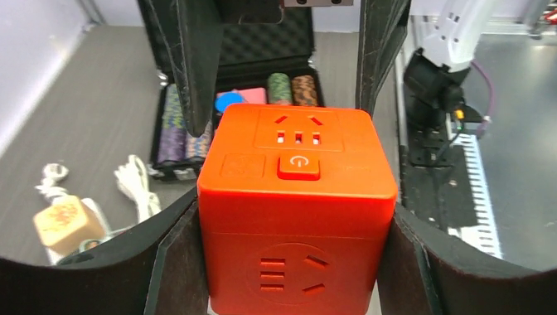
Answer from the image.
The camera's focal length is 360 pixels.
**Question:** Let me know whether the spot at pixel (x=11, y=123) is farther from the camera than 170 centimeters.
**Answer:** No.

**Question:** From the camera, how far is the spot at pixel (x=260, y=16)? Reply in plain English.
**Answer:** The z-distance from the camera to the spot at pixel (x=260, y=16) is 20.4 centimeters.

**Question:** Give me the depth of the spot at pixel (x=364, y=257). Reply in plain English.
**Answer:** As far as I can tell, the spot at pixel (x=364, y=257) is 11.2 centimeters from the camera.

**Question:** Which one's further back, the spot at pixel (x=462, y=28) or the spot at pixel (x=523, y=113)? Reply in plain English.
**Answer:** For the spot at pixel (x=462, y=28) versus the spot at pixel (x=523, y=113), the deeper object is the spot at pixel (x=523, y=113).

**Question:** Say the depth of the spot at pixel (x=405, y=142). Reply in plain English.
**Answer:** From where the picture was taken, the spot at pixel (x=405, y=142) is about 59.8 centimeters away.

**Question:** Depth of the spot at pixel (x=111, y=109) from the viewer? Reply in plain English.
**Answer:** In this image, the depth of the spot at pixel (x=111, y=109) is roughly 72.0 centimeters.

